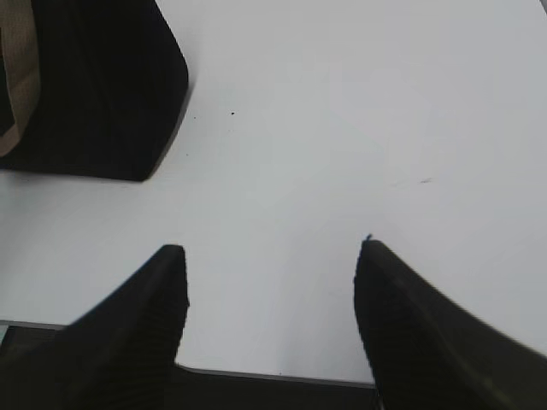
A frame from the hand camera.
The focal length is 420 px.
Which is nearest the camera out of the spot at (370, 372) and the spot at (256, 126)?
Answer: The spot at (370, 372).
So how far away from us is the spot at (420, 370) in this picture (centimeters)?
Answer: About 8 cm.
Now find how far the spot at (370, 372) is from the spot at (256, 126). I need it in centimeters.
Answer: About 28 cm.
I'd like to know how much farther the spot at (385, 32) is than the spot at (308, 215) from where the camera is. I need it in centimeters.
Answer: About 15 cm.
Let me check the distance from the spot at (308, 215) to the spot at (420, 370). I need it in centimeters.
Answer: About 32 cm.
